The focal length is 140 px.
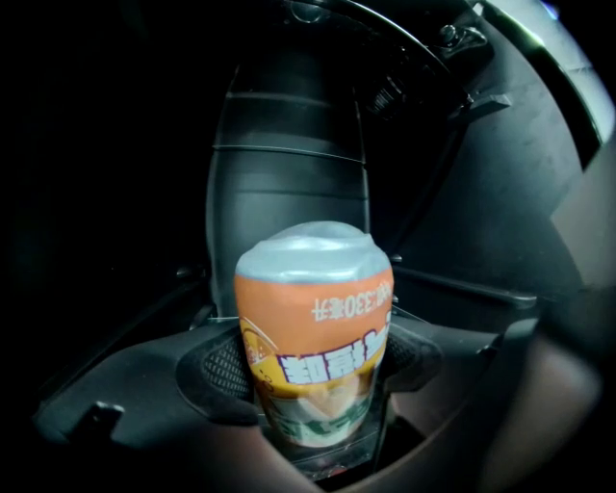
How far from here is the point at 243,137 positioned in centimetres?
20.1

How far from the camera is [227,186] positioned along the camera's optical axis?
203 mm

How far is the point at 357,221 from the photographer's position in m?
0.266

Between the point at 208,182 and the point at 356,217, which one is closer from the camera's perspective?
the point at 208,182

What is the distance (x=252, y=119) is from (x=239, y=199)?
0.501 ft

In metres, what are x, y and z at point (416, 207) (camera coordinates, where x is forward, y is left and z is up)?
(0.184, -0.158, 0.057)

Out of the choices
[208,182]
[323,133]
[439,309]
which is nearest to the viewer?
[439,309]

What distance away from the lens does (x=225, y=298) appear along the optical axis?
20.6 cm

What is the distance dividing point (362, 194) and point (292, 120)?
0.193 metres

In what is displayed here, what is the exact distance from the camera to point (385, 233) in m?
0.243

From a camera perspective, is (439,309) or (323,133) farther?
(323,133)

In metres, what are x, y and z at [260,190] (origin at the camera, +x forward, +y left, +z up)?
(0.218, 0.079, 0.089)

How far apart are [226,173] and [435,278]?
0.347 metres

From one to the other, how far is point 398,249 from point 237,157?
0.307m

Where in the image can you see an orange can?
(316, 328)

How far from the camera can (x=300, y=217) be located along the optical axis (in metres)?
0.237

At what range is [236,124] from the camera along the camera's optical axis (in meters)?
0.195

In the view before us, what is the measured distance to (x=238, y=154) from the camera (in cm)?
20.2
